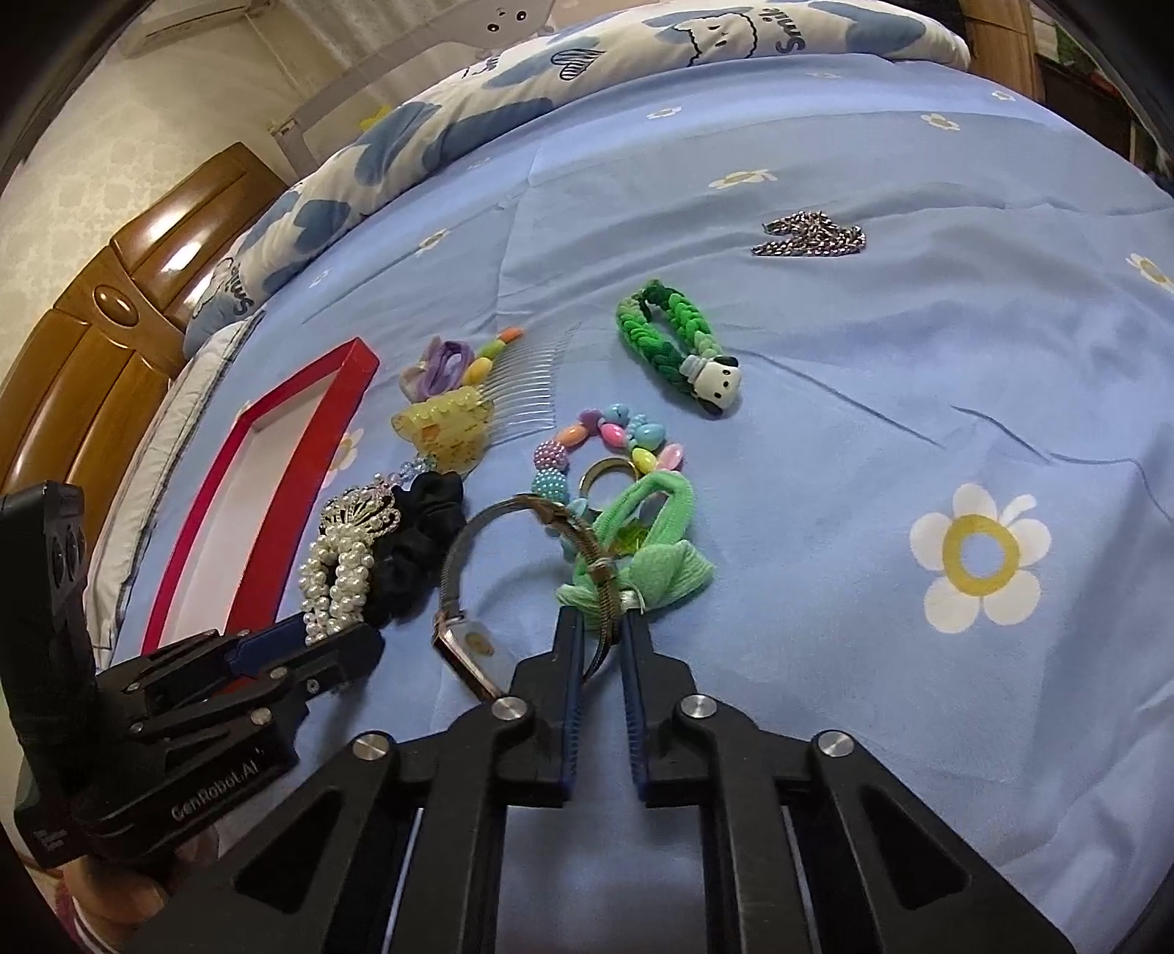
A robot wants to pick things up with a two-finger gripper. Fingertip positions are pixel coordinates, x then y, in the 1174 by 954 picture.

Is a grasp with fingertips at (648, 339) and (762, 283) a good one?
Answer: No

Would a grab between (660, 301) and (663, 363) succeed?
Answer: No

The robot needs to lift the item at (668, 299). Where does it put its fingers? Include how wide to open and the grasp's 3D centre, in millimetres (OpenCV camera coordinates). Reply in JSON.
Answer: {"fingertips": [[619, 372], [729, 315]], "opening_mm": 56, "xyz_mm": [34, -69, 183]}

